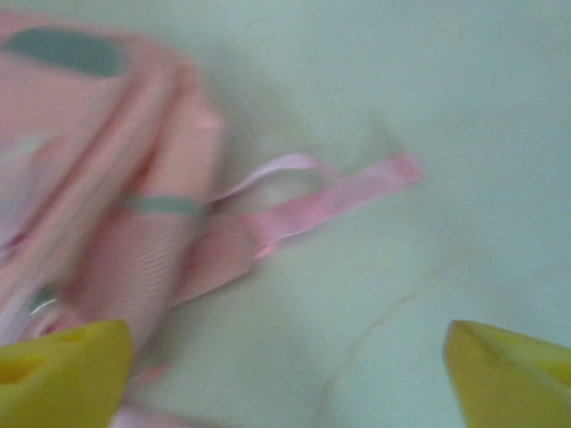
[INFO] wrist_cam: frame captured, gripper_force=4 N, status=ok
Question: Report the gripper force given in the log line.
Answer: 4 N

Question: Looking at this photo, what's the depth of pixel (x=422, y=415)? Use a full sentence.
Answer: Pixel (x=422, y=415) has a depth from the camera of 214 mm.

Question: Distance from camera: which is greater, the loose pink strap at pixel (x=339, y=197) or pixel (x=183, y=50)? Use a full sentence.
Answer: Checking the loose pink strap at pixel (x=339, y=197) against pixel (x=183, y=50), the farther from the camera turns out to be pixel (x=183, y=50).

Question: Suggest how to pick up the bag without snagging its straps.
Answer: Gather the loose straps first, then lift gently.

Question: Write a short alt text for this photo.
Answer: A pink bag with loose straps lies on a pale, marble-like surface between two yellow gripper fingers.

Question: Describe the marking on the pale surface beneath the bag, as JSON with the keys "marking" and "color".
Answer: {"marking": "thin, irregular vein-like line", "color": "tan"}

